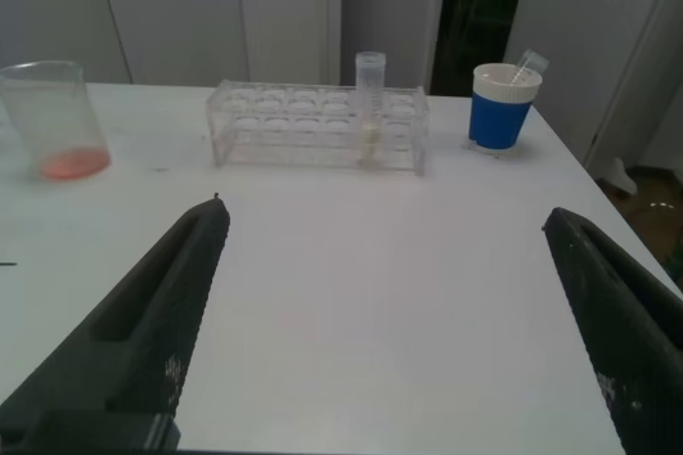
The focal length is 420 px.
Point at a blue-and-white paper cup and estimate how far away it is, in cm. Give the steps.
Position in the image: (502, 98)
Edge pixels: (502, 149), (508, 65)
Apparent size = sqrt((508 - 502)**2 + (149 - 65)**2) = 84 px
Physical size ~ 10.2 cm
Depth = focal length * physical size / apparent size = 420 * 10.2 / 84 = 51.0 cm
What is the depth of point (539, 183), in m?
0.469
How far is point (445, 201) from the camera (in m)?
0.437
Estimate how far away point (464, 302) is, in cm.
33.1
